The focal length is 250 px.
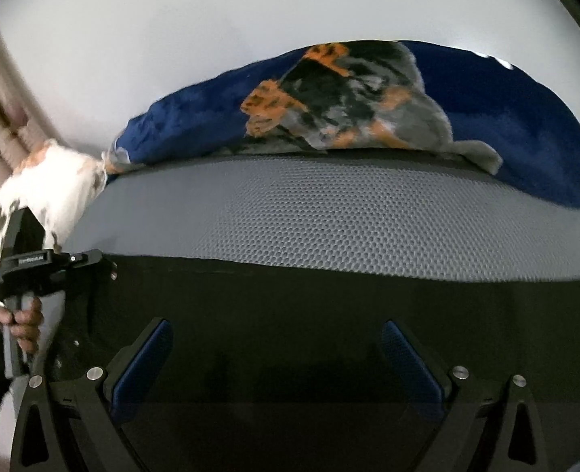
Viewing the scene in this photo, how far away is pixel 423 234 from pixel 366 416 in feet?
0.487

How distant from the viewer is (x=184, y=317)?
193 millimetres

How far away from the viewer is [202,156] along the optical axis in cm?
34.7

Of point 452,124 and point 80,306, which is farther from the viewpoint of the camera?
point 80,306

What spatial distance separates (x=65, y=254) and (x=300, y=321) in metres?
0.324

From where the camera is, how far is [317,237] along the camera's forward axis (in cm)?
21.6

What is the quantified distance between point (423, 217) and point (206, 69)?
1.176 feet

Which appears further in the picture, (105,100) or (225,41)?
(105,100)

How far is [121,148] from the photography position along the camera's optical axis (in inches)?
14.39

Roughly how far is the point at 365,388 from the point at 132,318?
0.221 meters

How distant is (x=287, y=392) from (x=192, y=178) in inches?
11.63

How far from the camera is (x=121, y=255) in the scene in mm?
269

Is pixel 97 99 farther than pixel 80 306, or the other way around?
pixel 97 99

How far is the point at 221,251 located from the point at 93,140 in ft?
2.111

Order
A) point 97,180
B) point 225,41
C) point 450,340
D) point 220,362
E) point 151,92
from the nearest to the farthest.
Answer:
point 450,340
point 220,362
point 225,41
point 151,92
point 97,180

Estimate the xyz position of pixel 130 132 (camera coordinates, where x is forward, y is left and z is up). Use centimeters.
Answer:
(35.3, 28.3, 19.2)

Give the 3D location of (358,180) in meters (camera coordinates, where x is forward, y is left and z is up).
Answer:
(0.245, -0.071, 0.057)

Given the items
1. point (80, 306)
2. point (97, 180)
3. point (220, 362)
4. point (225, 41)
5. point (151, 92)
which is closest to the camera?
point (220, 362)

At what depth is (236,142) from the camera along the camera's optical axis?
0.298m

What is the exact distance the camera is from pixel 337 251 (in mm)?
203

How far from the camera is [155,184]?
354mm

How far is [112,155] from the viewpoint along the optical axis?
1.267 feet

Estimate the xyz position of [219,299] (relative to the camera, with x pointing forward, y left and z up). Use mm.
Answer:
(197, 58, -53)
